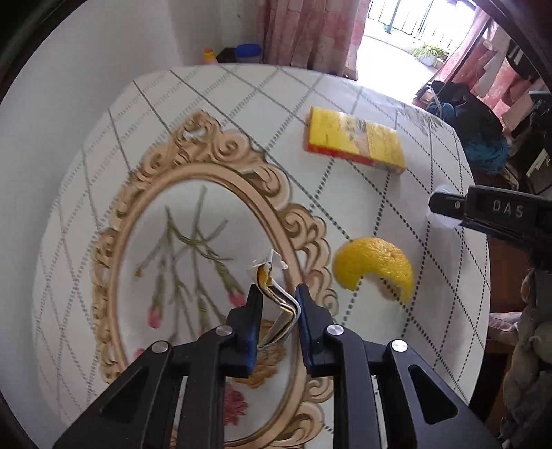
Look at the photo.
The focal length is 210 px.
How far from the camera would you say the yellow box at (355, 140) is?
17.5 cm
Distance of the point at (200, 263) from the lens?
13.9 cm
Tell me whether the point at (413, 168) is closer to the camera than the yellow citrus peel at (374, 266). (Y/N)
N
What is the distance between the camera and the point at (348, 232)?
15.3 cm
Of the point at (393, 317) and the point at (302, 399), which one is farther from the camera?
the point at (393, 317)
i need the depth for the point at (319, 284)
14.0 cm
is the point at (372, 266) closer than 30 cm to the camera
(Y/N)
Y
